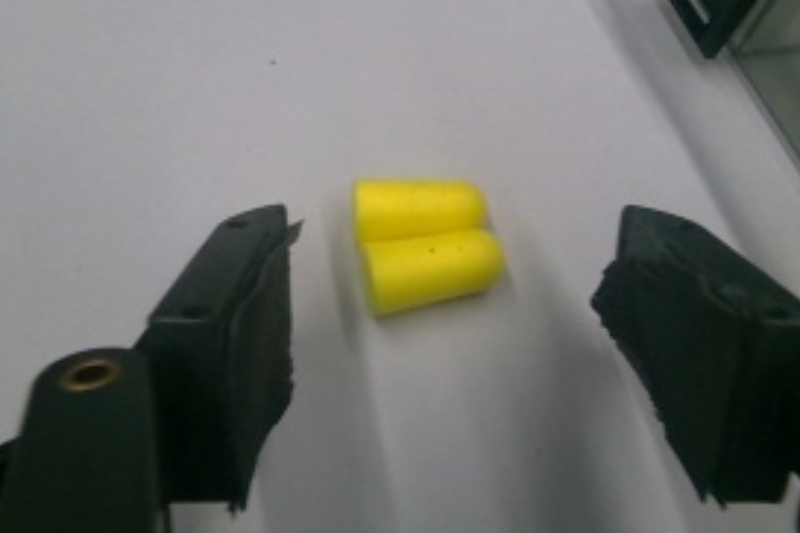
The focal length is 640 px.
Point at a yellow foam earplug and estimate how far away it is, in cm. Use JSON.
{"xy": [435, 267], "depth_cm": 10.6}
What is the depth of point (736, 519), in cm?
9.6
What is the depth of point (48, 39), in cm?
14.6
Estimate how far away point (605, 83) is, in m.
0.143
